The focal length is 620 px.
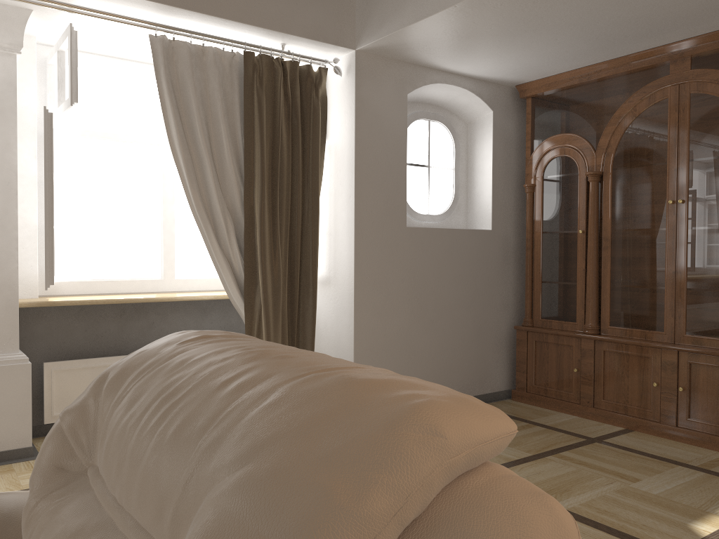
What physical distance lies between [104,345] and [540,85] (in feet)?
11.1

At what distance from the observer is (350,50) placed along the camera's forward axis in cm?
376

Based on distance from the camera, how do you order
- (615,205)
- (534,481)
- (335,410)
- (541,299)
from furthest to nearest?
(541,299)
(615,205)
(534,481)
(335,410)

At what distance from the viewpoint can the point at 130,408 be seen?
1099 millimetres

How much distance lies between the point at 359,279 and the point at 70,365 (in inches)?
69.3

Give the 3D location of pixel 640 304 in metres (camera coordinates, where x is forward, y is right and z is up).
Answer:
(3.82, 1.73, -0.21)

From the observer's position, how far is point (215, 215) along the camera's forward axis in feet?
11.4

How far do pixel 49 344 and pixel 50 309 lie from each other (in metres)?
0.20

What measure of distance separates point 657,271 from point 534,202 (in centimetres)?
103

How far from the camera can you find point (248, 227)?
138 inches

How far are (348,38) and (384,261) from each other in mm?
1369

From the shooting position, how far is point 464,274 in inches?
171

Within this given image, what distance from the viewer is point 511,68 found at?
4116 mm

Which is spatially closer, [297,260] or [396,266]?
[297,260]

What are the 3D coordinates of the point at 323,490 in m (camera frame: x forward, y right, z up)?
(0.67, -0.04, -0.24)

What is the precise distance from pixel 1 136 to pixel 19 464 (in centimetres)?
166

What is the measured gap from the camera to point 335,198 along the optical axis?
156 inches

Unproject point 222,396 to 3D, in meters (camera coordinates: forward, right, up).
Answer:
(0.93, -0.21, -0.19)

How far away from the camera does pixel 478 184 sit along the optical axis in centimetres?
460

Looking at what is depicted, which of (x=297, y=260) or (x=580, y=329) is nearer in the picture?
(x=297, y=260)

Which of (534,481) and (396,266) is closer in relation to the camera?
(534,481)

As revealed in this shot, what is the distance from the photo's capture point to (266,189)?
354cm

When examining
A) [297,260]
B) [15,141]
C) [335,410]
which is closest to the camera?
[335,410]
